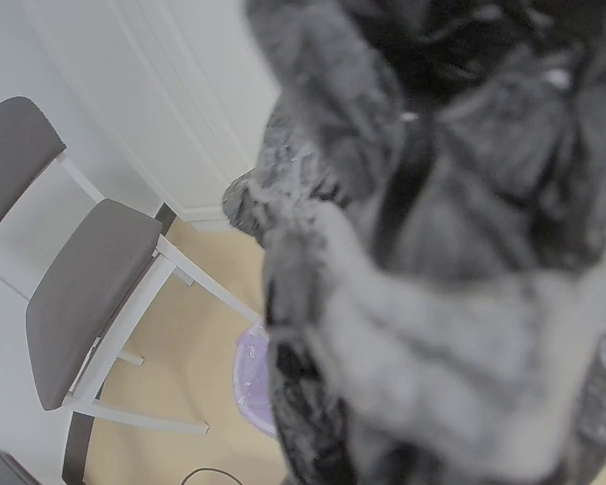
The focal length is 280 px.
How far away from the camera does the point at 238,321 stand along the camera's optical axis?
2.843 ft

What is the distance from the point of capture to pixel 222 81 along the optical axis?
553 mm

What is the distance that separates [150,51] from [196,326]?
0.795 metres

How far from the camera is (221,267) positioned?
102.2cm

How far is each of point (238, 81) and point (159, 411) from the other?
0.952m

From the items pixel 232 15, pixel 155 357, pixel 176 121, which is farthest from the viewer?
pixel 155 357

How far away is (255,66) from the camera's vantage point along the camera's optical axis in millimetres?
504

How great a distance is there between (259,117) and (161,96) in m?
0.267

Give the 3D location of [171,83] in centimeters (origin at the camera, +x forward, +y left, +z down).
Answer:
(58.5, 32.3, -36.0)

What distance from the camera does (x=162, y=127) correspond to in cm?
71.5

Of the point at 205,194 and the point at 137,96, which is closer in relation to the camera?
the point at 137,96

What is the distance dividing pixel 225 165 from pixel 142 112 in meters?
0.277

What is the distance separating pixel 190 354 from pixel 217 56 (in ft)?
2.719

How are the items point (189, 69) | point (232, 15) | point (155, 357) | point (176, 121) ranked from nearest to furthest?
point (232, 15) → point (189, 69) → point (176, 121) → point (155, 357)

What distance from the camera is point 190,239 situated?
1.202 meters

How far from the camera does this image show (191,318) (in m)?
0.950

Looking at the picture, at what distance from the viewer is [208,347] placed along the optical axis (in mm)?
855

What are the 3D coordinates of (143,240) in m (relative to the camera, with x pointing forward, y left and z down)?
(0.486, 0.291, -0.003)

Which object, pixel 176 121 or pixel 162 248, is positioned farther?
pixel 176 121

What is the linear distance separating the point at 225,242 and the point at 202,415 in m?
0.606

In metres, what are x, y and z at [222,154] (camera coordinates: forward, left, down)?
(0.743, 0.224, -0.234)

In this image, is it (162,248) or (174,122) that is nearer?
(162,248)

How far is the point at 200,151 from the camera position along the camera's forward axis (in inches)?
29.67
